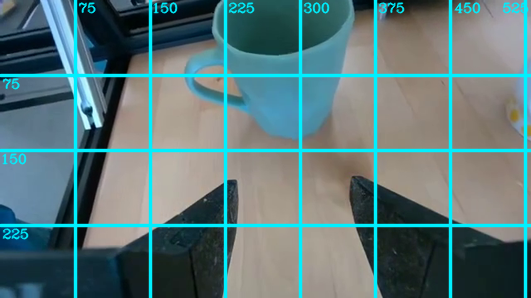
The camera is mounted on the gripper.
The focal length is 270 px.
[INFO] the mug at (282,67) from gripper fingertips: 0.082 m.
